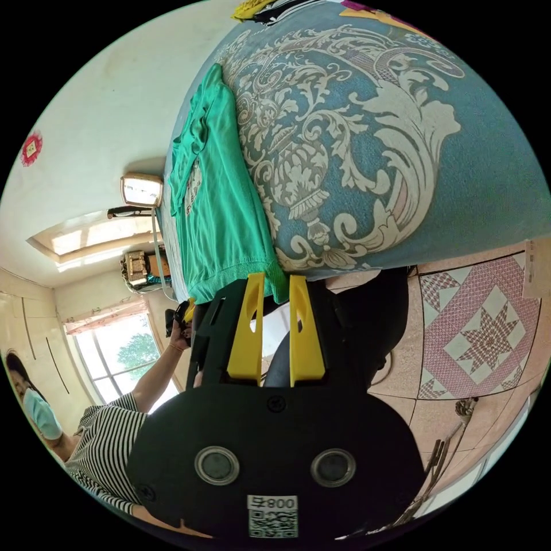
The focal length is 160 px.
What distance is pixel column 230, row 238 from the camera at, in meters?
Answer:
0.279 m
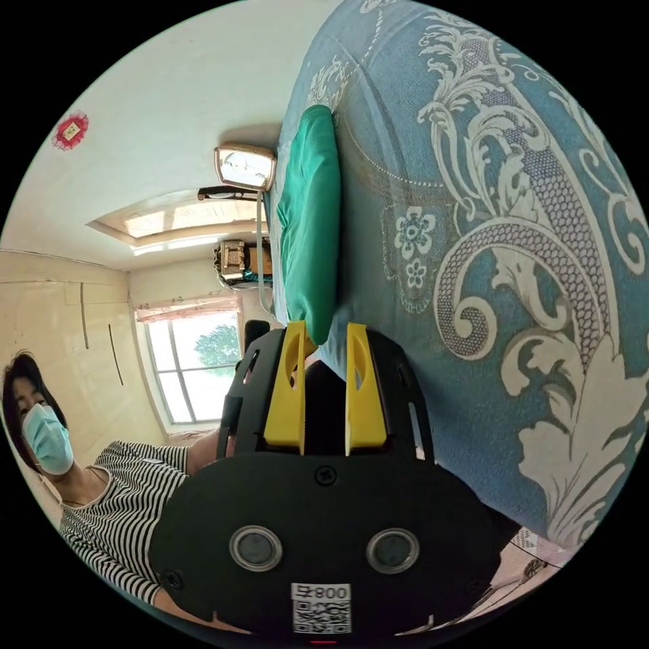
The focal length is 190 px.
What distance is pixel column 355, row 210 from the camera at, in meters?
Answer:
0.206 m
